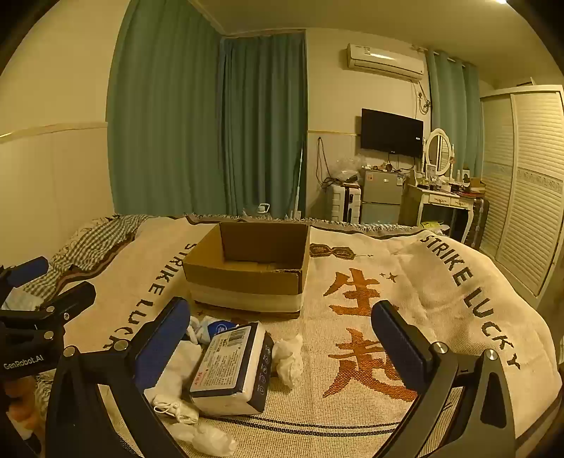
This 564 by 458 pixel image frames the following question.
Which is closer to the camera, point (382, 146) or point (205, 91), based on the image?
point (205, 91)

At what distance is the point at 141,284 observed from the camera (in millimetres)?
441

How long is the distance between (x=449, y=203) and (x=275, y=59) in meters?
2.36

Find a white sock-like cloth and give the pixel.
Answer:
[176, 366]

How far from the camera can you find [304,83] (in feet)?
6.09

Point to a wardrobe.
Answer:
(522,183)

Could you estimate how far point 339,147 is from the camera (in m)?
2.04

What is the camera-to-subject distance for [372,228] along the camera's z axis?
2.412 feet

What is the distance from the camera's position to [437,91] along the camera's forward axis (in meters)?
1.52

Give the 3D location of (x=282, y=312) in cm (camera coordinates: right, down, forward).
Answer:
(0.4, 13.4, 36.6)

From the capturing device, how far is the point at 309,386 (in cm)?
22.5

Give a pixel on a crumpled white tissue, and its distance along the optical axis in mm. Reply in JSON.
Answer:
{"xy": [289, 356], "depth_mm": 232}

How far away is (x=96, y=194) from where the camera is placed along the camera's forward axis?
2.248 feet

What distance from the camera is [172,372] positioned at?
0.21 m

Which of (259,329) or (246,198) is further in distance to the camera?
(246,198)

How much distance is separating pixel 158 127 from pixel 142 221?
77.2 cm

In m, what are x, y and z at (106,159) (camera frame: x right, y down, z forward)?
(-0.803, -0.354, 0.719)

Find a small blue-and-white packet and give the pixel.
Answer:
(219,328)

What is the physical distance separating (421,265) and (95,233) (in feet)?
3.46

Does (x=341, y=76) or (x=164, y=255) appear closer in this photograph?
(x=164, y=255)

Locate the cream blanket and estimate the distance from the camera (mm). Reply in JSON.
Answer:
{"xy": [441, 299], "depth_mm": 332}

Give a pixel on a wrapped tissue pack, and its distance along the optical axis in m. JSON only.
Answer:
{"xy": [233, 366], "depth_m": 0.197}

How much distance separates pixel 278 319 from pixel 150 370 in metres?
0.33
